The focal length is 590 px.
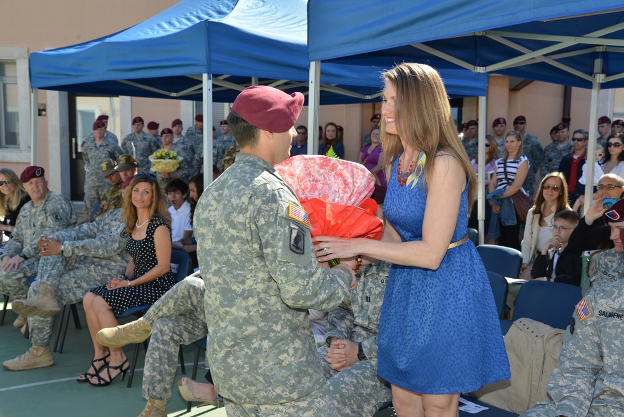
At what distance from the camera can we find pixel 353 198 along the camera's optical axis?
7.23 feet

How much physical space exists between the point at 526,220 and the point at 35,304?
4241mm

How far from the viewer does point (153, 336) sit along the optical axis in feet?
11.7

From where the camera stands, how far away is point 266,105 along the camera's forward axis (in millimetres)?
1841

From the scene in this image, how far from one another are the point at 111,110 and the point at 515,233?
897 cm

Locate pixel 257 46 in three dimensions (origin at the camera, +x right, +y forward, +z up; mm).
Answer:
(-421, 4574, 1247)

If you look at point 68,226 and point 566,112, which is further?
point 566,112

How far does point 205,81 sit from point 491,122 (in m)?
6.34

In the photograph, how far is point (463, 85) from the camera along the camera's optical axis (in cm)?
558

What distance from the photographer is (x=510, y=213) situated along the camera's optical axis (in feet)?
21.6

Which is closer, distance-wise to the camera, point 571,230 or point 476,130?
point 571,230

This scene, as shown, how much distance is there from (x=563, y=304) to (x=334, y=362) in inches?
53.7

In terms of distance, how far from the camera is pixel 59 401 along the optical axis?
13.1ft

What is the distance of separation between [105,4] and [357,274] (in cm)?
1088

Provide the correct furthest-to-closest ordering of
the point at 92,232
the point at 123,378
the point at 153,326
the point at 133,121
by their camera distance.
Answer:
the point at 133,121
the point at 92,232
the point at 123,378
the point at 153,326

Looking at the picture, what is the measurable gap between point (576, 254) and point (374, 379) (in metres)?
2.12

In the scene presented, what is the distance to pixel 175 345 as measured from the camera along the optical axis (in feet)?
11.8

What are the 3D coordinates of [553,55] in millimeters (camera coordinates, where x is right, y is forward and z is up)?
(1858, 4566, 1173)

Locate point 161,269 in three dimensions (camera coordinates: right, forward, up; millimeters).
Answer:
(-1143, 4496, -459)

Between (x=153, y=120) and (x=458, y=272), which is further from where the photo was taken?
(x=153, y=120)

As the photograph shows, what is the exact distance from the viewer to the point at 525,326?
2955mm

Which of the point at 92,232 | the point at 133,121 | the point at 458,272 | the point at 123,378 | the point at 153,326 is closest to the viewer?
the point at 458,272

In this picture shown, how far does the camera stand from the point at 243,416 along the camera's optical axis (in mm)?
1949
